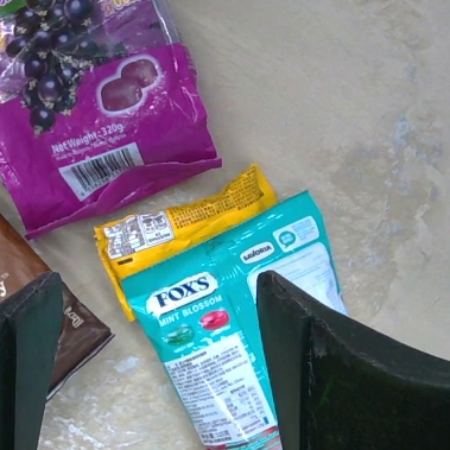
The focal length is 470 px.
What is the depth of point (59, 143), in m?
0.261
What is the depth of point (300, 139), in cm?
33.0
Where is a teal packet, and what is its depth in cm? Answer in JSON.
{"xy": [192, 302], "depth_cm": 28.5}
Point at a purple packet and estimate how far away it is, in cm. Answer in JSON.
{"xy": [55, 52], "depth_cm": 24.8}
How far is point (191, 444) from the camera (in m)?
0.310
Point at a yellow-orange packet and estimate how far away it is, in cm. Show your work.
Pixel: (134, 242)
Edges: (109, 276), (272, 206)
Size in pixels = √((272 - 109)² + (276 - 206)²) = 177 px
Physical size ≈ 11.7 cm
Depth = focal length · physical size / size in pixels = 470 · 11.7 / 177 = 31.1 cm
